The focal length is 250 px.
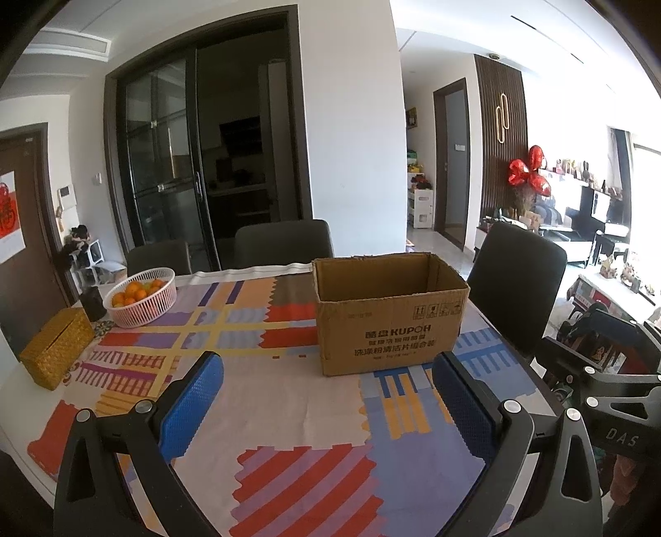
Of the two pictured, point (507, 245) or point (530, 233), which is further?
point (507, 245)

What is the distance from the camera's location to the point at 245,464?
260 millimetres

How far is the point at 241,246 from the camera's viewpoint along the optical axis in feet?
3.036

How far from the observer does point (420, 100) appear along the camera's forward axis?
3068mm

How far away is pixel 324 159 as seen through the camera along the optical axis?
4.485 feet

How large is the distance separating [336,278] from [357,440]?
0.285 metres

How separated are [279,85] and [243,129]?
54.9 cm

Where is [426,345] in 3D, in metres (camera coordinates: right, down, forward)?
(0.162, 0.105, 0.382)

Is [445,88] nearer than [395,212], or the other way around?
[395,212]

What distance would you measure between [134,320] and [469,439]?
2.425 ft

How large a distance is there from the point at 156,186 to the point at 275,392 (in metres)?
1.842

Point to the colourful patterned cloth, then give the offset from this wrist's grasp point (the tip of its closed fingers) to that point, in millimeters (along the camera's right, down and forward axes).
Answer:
[289,413], offset (-56, 164, 210)

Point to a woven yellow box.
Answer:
[56,347]

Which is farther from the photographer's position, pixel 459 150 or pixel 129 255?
pixel 459 150

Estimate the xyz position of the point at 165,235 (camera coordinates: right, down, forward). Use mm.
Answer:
(-1261, -356, 1672)

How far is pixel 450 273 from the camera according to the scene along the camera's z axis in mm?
398

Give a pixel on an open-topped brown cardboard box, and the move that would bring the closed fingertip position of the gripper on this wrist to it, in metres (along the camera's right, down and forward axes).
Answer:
(391, 314), offset (0.089, 0.012, 0.215)

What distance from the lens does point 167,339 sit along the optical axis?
50.1 cm

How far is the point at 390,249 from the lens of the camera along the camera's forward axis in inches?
65.00

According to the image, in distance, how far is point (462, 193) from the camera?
305.6 centimetres
